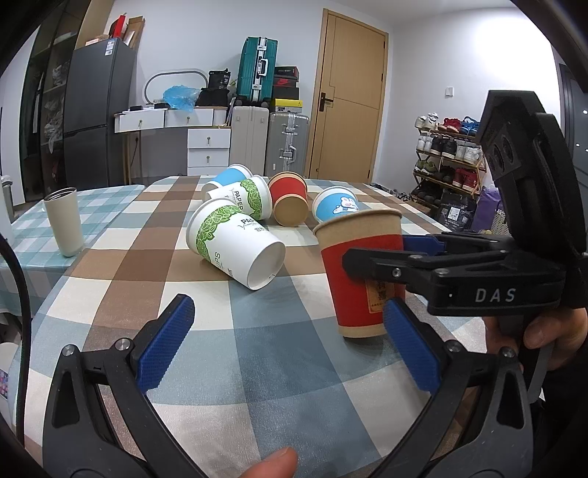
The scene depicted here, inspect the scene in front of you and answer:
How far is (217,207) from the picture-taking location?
23.8cm

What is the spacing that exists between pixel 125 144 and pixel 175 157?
85.8cm

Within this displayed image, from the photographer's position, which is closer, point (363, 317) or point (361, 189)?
point (363, 317)

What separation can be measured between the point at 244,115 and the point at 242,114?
0.111 feet

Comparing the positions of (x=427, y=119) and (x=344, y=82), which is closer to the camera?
(x=427, y=119)

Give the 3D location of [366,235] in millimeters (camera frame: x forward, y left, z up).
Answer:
(156, -55, 0)

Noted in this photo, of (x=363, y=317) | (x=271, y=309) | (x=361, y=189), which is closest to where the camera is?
(x=363, y=317)

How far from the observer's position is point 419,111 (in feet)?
8.06

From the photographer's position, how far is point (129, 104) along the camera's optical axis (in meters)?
2.27

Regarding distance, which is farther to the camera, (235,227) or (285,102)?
(285,102)

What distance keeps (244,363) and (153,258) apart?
194 millimetres

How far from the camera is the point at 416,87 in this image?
2.40 meters

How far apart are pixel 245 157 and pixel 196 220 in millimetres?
2405

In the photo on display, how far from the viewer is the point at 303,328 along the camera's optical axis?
197 mm

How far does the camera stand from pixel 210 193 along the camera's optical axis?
34.3 cm

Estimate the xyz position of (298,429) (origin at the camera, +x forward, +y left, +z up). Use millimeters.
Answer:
(107, -5, -127)

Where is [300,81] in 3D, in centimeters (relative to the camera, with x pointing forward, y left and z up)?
(274.8, -14.2, 225.0)

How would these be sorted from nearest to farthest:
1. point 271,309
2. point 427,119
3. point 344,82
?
point 271,309
point 427,119
point 344,82

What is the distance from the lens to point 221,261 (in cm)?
22.0

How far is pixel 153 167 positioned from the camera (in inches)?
111.55

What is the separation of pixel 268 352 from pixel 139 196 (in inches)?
20.69

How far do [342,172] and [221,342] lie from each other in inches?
146.23

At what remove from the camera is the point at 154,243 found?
0.959ft
